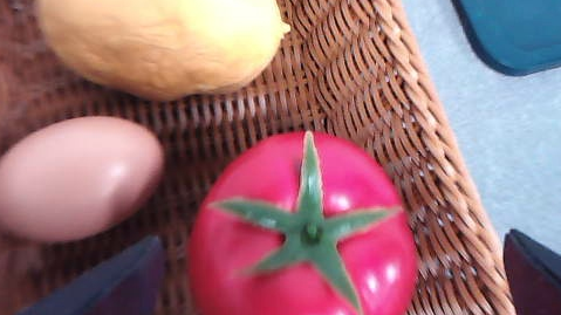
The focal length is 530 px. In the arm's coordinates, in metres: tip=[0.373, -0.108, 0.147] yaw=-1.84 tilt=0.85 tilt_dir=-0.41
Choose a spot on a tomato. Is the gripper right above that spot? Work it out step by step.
Tomato: pixel (305, 260)
Going straight down, the gripper lands at: (319, 280)
Gap right in the picture ≈ -0.004 m
Gap up in the picture ≈ 0.006 m
Picture right, in the arm's axes = (cos(yaw), sin(yaw)) = (cos(-1.84), sin(-1.84)) = (-0.266, -0.964)
Picture up, in the arm's axes = (-sin(yaw), cos(yaw)) = (0.964, -0.266)
Move = gap right × picture right + gap up × picture up = -0.004 × (-0.266, -0.964) + 0.006 × (0.964, -0.266) = (0.007, 0.002) m
Target = tip + move = (0.373, -0.108) + (0.007, 0.002) = (0.380, -0.106) m
Length of the move = √(0.007² + 0.002²) = 0.007 m
Lined up (within 0.02 m)? 0.007 < 0.02, so yes
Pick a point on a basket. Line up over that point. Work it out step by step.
Basket: pixel (346, 75)
Going straight down, the gripper lands at: (319, 280)
Gap right in the picture ≈ 0.017 m
Gap up in the picture ≈ 0.099 m
Picture right, in the arm's axes = (cos(yaw), sin(yaw)) = (cos(-1.84), sin(-1.84)) = (-0.266, -0.964)
Picture up, in the arm's axes = (-sin(yaw), cos(yaw)) = (0.964, -0.266)
Move = gap right × picture right + gap up × picture up = 0.017 × (-0.266, -0.964) + 0.099 × (0.964, -0.266) = (0.091, -0.043) m
Target = tip + move = (0.373, -0.108) + (0.091, -0.043) = (0.464, -0.151) m
Length of the move = √(0.091² + (-0.043)²) = 0.101 m
Lined up already (within 0.02 m)? 0.101 ≥ 0.02, so no
